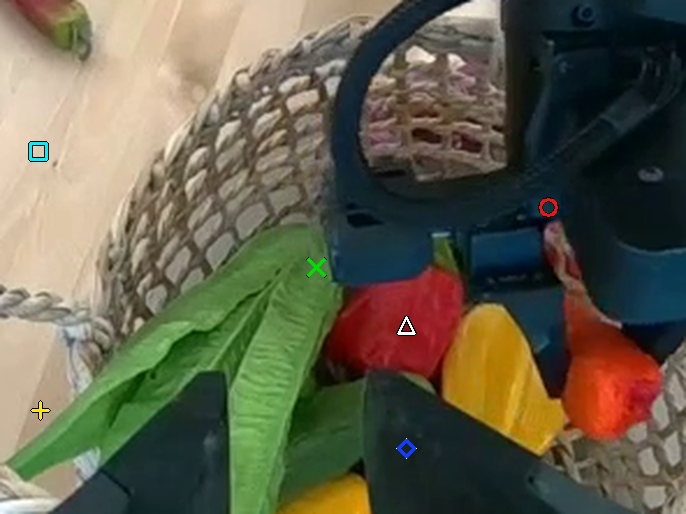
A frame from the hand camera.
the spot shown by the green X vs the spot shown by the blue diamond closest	the spot shown by the blue diamond
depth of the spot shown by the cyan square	0.499 metres
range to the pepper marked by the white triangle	0.396 metres
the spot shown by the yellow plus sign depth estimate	0.431 metres
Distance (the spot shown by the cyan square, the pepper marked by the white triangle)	0.289 metres
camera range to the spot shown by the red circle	0.229 metres
